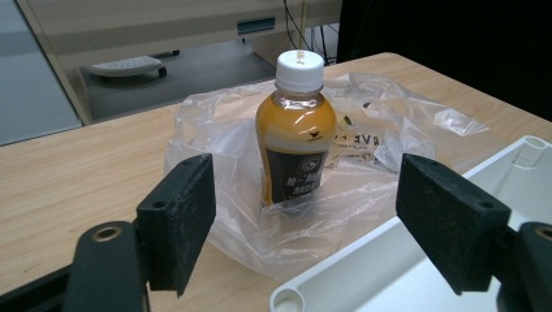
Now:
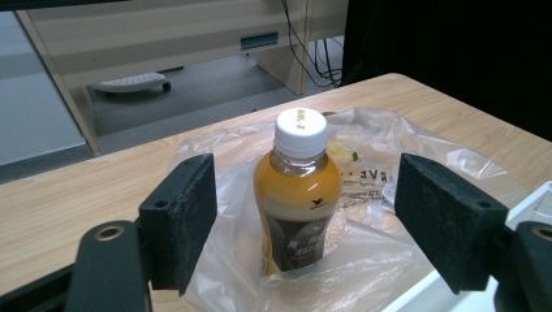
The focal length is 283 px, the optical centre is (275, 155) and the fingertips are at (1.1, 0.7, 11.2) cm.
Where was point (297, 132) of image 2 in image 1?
[297, 66]
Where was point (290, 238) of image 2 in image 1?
[289, 173]
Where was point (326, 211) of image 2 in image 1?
[322, 146]
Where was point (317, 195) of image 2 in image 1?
[314, 128]
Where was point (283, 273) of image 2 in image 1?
[282, 203]
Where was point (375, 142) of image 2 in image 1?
[369, 109]
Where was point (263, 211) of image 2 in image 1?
[264, 147]
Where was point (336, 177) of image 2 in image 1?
[332, 115]
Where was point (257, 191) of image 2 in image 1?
[259, 129]
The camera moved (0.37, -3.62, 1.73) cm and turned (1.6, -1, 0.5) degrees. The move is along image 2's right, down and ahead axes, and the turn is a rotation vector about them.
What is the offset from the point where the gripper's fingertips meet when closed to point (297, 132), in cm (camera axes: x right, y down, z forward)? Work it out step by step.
Match in image 1: (297, 66)
Lens distortion: small
Corrected for the turn = (297, 66) rotated by (-1.6, 1, -0.5) degrees = (301, 74)
Disparity in y = 74 - 132 = -58 px
Pixels from centre = 74 - 155 = -81 px
Depth = (focal length * move down - pixels from centre * move ahead) / disparity = (283 * (-3.62) - (-81) * 1.73) / (-58) = (-1024.46 - (-140.13)) / (-58) = -884.33 / (-58) = 15.2 cm
Right of the camera = (x - centre x) * depth / focal length = (297 - 275) * 15.2 / 283 = 1.2 cm
Down from the camera = (y - centre y) * depth / focal length = (132 - 155) * 15.2 / 283 = -1.2 cm
Offset = (right, down, depth) - fingertips = (1.2, -1.2, 15.2) - (1.1, 0.7, 11.2) = (0.1, -1.9, 4.0) cm
Would the fingertips close on that exact spot? no
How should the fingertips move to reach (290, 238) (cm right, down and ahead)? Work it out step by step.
Match in image 1: (289, 173)
Lens distortion: small
Corrected for the turn = (289, 173) rotated by (-1.6, 1, -0.5) degrees = (294, 181)
Disparity in y = 181 - 238 = -57 px
Pixels from centre = 181 - 155 = 26 px
Depth = (focal length * move down - pixels from centre * move ahead) / disparity = (283 * (-3.62) - 26 * 1.73) / (-57) = (-1024.46 - 44.98) / (-57) = -1069.44 / (-57) = 18.8 cm
Right of the camera = (x - centre x) * depth / focal length = (290 - 275) * 18.8 / 283 = 1.0 cm
Down from the camera = (y - centre y) * depth / focal length = (238 - 155) * 18.8 / 283 = 5.5 cm
Offset = (right, down, depth) - fingertips = (1.0, 5.5, 18.8) - (1.1, 0.7, 11.2) = (-0.1, 4.8, 7.6) cm
Would the fingertips close on that exact spot? no
